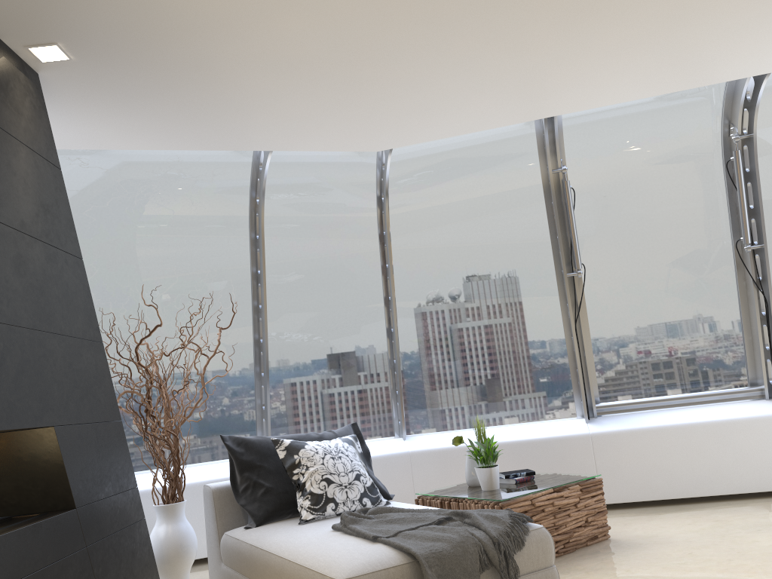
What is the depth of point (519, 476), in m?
4.717
